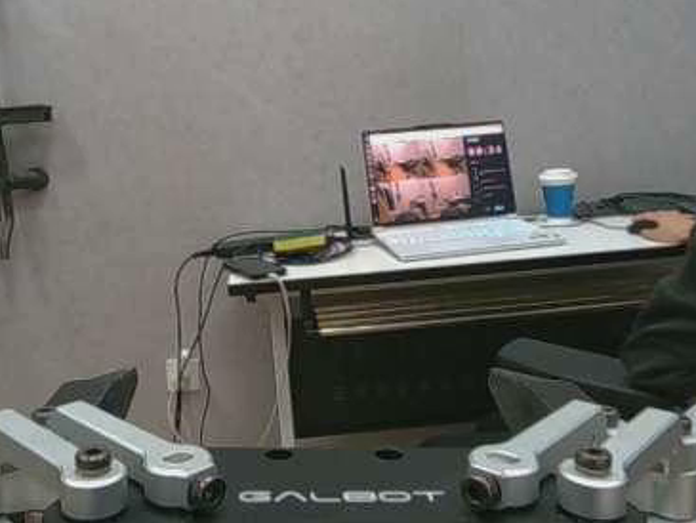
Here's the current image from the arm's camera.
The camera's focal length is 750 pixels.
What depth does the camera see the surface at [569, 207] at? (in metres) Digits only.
1.792
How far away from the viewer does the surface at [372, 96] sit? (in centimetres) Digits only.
188.5
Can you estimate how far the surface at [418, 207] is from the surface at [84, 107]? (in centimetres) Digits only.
86.3
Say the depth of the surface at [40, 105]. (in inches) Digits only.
67.6
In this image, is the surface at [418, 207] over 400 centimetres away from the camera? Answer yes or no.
no
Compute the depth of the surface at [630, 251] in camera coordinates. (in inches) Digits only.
58.7
